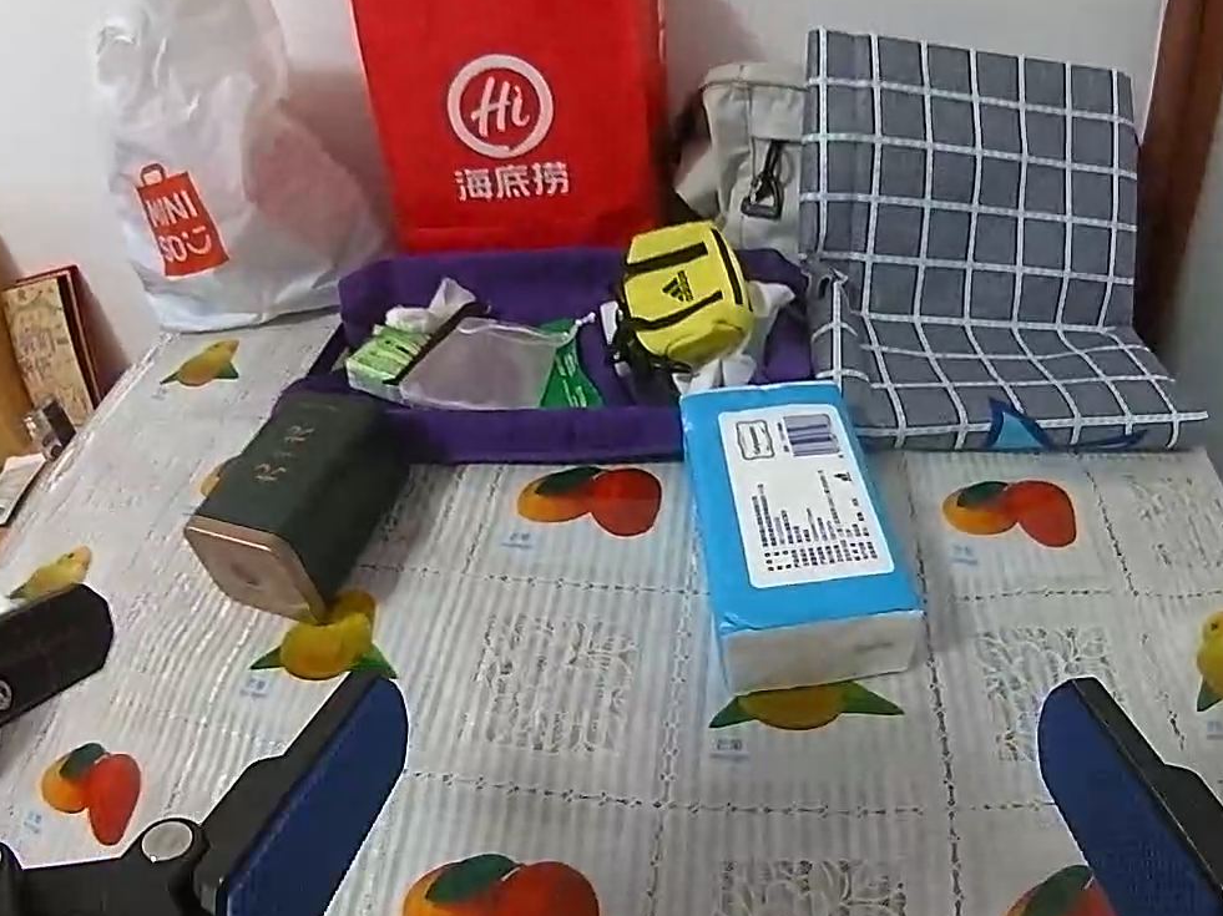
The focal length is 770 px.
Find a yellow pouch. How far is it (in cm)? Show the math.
Pixel: (685, 295)
Endpoints: (622, 323), (744, 269)
Size in pixels = sqrt((744 - 622)^2 + (323 - 269)^2) = 133 px
Physical size: about 8.5 cm
Distance from the camera = focal length * physical size / size in pixels = 770 * 8.5 / 133 = 49.2 cm
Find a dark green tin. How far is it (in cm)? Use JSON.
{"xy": [298, 507], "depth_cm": 35.0}
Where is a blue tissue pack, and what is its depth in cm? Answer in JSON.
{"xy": [797, 526], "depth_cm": 34.7}
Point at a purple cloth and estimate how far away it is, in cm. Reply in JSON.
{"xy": [522, 426], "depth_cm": 44.1}
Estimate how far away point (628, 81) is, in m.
0.521
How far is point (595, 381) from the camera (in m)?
0.506
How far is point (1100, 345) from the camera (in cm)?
52.3
